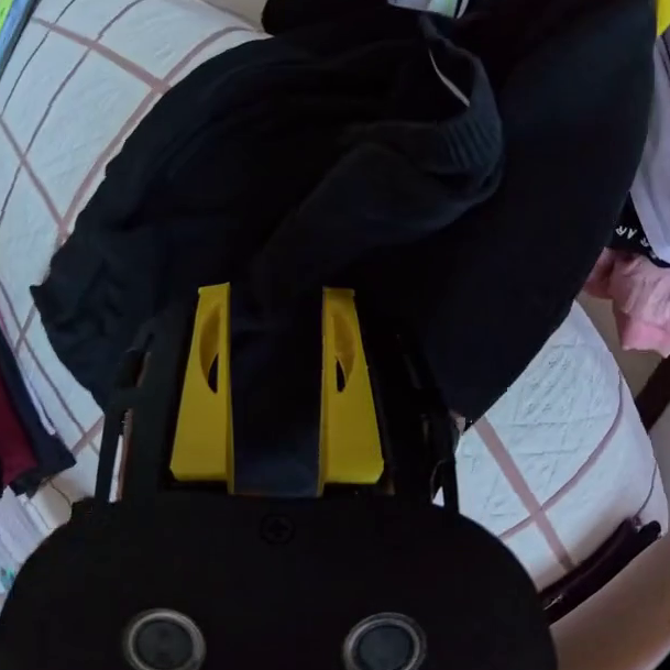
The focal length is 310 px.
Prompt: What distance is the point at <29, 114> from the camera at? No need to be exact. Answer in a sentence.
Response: The camera sees the point at <29, 114> at a depth of 11 in.

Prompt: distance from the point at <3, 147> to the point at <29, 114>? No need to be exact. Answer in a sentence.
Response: The 3D distance between the point at <3, 147> and the point at <29, 114> comes to 5 in.

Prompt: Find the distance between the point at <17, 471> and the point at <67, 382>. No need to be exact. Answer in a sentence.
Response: The real-world distance between the point at <17, 471> and the point at <67, 382> is approximately 10 in.

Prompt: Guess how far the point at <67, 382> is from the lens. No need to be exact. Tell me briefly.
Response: The depth at the point at <67, 382> is 15 in.

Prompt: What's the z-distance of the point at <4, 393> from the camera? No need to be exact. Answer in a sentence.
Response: Relative to the camera, the point at <4, 393> sits at a depth of 14 in.

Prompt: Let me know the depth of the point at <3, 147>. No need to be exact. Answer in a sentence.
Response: Relative to the camera, the point at <3, 147> sits at a depth of 12 in.

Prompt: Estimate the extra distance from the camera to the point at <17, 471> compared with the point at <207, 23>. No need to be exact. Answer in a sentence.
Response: Measured from the camera, the point at <17, 471> sits behind the point at <207, 23> by 4 in.

